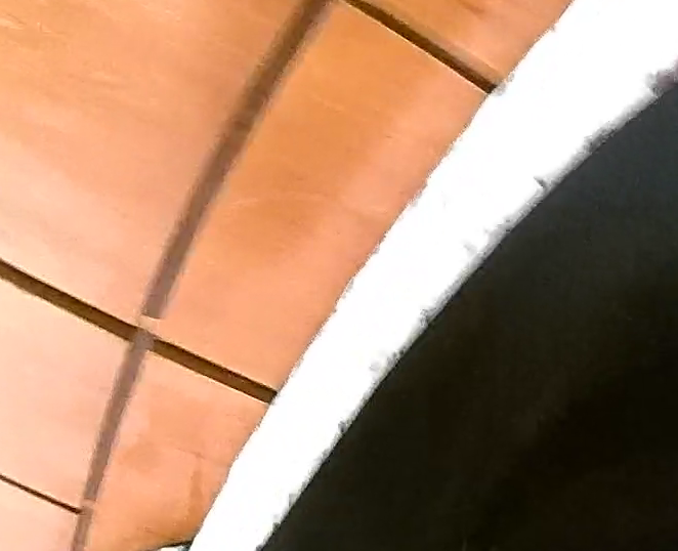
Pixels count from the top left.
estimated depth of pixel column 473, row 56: 0.478 m
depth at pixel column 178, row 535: 0.820 m
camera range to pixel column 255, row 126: 0.532 m
